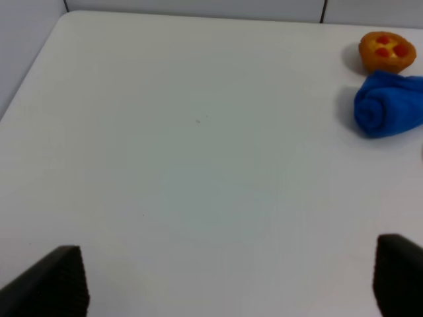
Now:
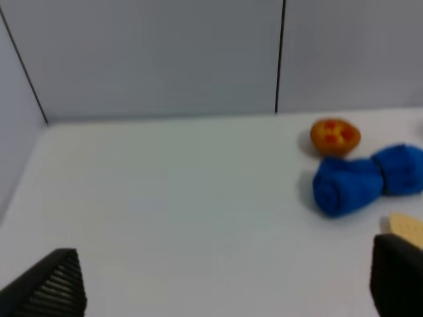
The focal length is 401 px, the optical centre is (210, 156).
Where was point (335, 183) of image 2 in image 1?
[383, 100]
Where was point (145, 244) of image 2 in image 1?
[166, 146]
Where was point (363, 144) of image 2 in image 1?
[414, 66]
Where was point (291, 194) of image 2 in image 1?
[328, 110]
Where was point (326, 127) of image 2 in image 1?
[378, 41]
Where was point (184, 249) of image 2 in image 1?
[206, 155]
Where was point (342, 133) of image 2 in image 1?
[395, 50]
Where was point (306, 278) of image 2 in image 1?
[335, 197]
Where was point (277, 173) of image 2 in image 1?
[316, 87]
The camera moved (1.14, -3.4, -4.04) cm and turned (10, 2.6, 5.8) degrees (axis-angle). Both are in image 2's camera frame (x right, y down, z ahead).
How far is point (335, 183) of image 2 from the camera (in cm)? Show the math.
Match in image 1: (383, 100)
Lens distortion: small
Corrected for the turn = (383, 100) rotated by (-10, -2.6, -5.8) degrees = (357, 155)
Parallax in y = 155 − 183 = -28 px
Pixels from centre = 155 − 156 = -1 px
Depth = (focal length × move down − pixels from centre × move ahead) ÷ parallax = (401 × (-3.4) − (-1) × (-4.04)) ÷ (-28) = (-1363.4 − 4.04) ÷ (-28) = -1367.44 ÷ (-28) = 48.8 cm
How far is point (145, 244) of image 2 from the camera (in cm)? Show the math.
Match in image 1: (166, 146)
Lens distortion: small
Corrected for the turn = (166, 146) rotated by (-10, -2.6, -5.8) degrees = (150, 222)
Parallax in y = 222 − 244 = -22 px
Pixels from centre = 222 − 156 = 66 px
Depth = (focal length × move down − pixels from centre × move ahead) ÷ parallax = (401 × (-3.4) − 66 × (-4.04)) ÷ (-22) = (-1363.4 − (-266.64)) ÷ (-22) = -1096.76 ÷ (-22) = 49.9 cm
